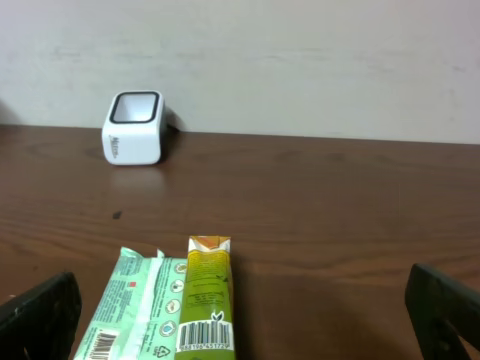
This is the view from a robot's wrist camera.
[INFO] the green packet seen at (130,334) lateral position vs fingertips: 80 mm left
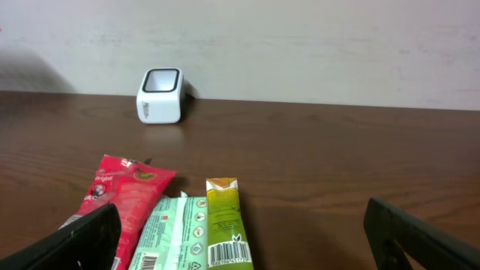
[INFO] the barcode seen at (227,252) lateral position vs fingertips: 9 mm left
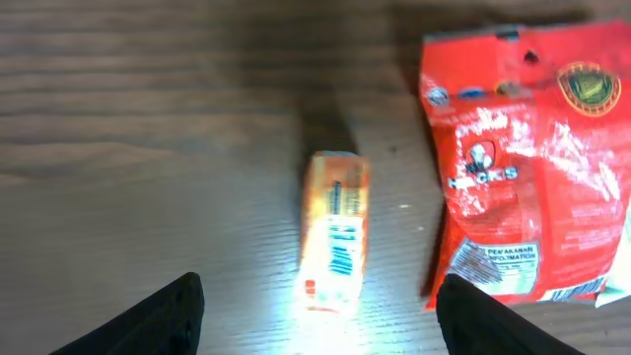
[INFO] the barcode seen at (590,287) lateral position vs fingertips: 154 mm right
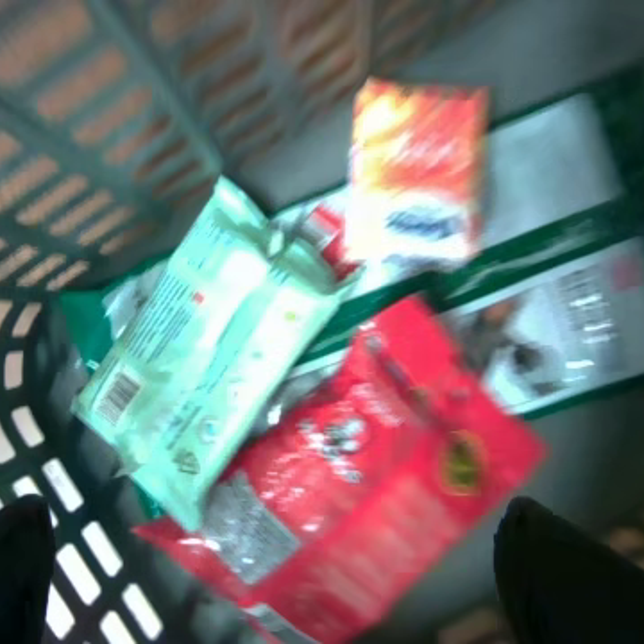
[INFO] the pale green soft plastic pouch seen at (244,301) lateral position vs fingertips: 11 mm left
